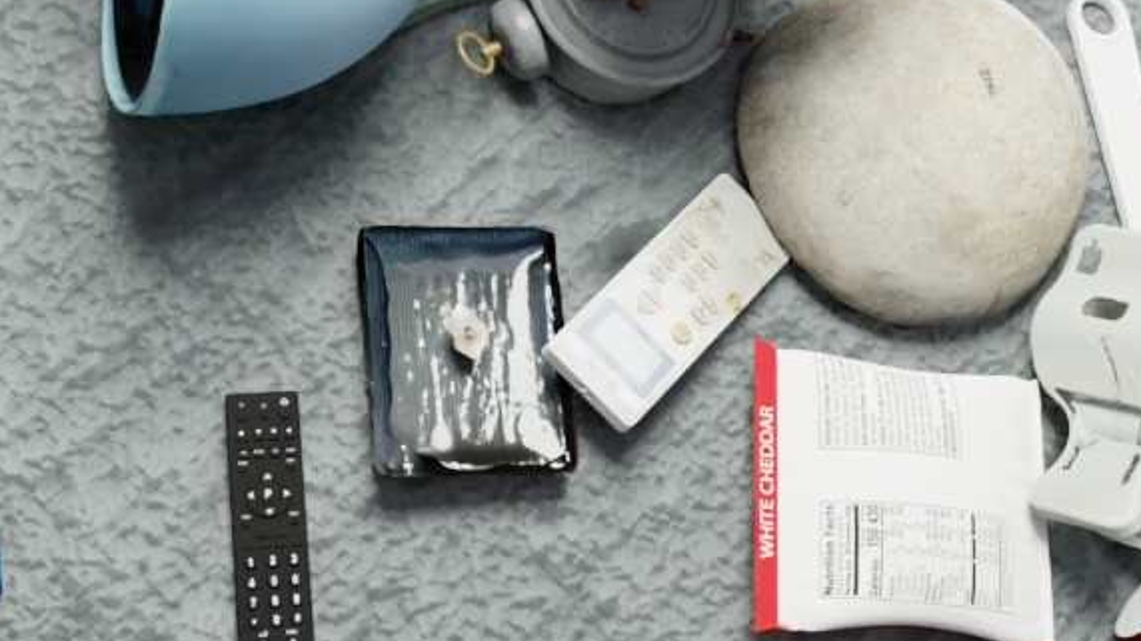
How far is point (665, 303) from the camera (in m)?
0.81
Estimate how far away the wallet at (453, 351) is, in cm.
78.8
